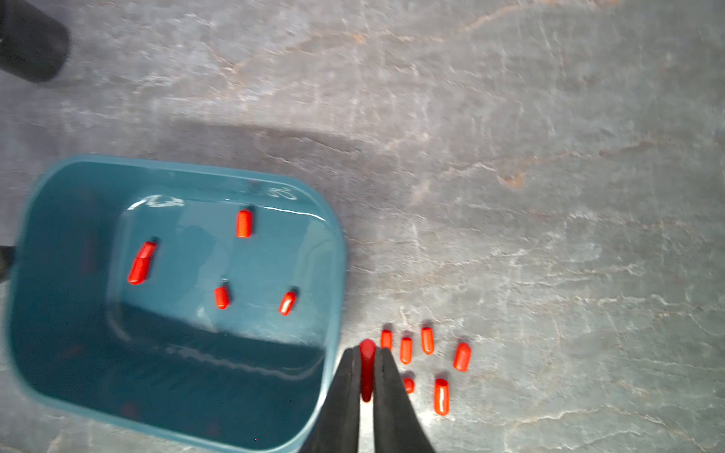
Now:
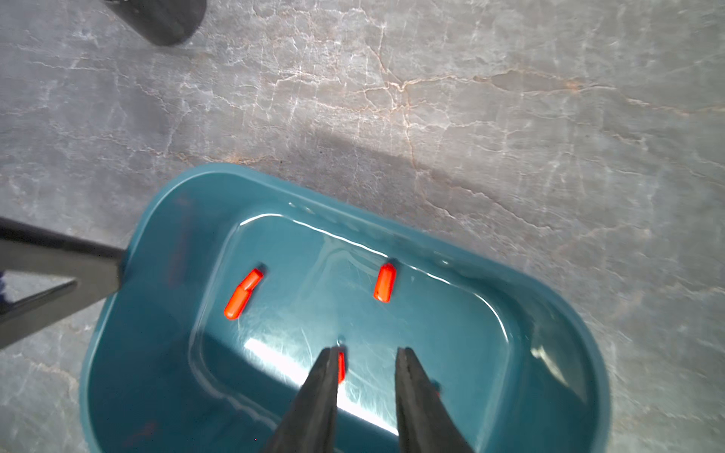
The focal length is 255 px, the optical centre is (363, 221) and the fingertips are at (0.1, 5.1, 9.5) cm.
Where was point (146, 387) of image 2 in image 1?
[66, 344]
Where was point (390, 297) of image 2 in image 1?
[250, 233]
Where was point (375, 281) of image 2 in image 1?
[236, 224]
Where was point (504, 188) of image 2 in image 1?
[322, 129]
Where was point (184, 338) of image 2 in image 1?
[100, 309]
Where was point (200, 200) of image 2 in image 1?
[77, 193]
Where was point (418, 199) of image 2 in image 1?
[261, 154]
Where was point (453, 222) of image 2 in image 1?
[289, 166]
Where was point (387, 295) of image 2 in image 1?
[246, 232]
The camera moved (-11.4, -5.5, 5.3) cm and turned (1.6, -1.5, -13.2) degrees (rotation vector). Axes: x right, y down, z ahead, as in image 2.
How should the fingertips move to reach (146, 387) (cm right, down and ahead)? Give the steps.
Same point in image 1: (66, 344)
Lens distortion: small
Corrected for the turn = (66, 344) rotated by (-1.6, 1.5, 13.2) degrees = (58, 280)
Shift in y = 280 - 387 = -107 px
Pixels from centre = 280 - 221 = 59 px
Depth = (focal length * move down - pixels from centre * move ahead) / shift = (255 * (-5.5) - 59 * 5.3) / (-107) = (-1402.5 - 312.7) / (-107) = -1715.2 / (-107) = 16.0 cm
Right of the camera ≈ -13.7 cm
Down from the camera ≈ 9.8 cm
From the fingertips = (right, down, depth) - fingertips = (-13.7, 9.8, 16.0) - (0.1, 5.1, 9.5) = (-13.8, 4.7, 6.5) cm
Between the fingers? no
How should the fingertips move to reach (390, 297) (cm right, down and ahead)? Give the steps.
Same point in image 1: (250, 233)
Lens distortion: small
Corrected for the turn = (250, 233) rotated by (-1.6, 1.5, 13.2) degrees = (257, 215)
Shift in x = 257 - 390 = -133 px
Pixels from centre = 257 - 363 = -106 px
Depth = (focal length * move right - pixels from centre * move ahead) / shift = (255 * (-11.4) - (-106) * 5.3) / (-133) = (-2907 - (-561.8)) / (-133) = -2345.2 / (-133) = 17.6 cm
Right of the camera ≈ 1.9 cm
Down from the camera ≈ 4.9 cm
From the fingertips = (right, down, depth) - fingertips = (1.9, 4.9, 17.6) - (0.1, 5.1, 9.5) = (1.8, -0.2, 8.1) cm
Between the fingers? no
